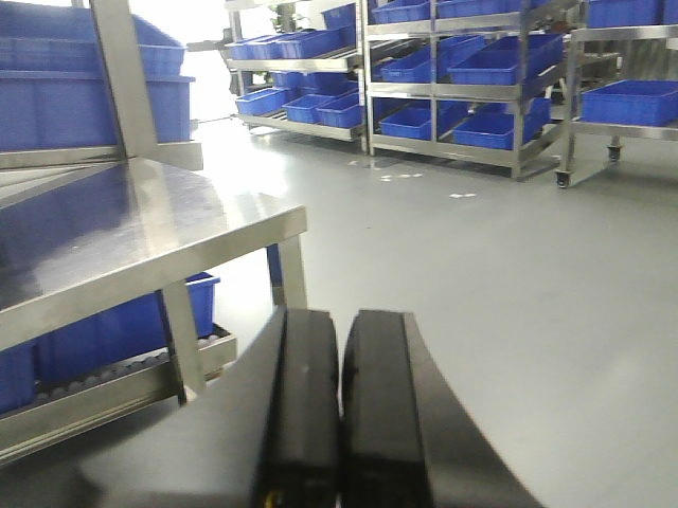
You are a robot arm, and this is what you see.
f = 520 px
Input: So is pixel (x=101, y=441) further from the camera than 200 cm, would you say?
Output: no
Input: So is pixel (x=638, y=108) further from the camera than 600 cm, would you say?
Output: no
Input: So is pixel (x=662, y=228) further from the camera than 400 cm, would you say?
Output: no
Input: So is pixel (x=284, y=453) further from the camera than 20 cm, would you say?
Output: no
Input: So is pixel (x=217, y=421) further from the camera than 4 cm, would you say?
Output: yes
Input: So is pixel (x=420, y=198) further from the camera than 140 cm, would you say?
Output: yes
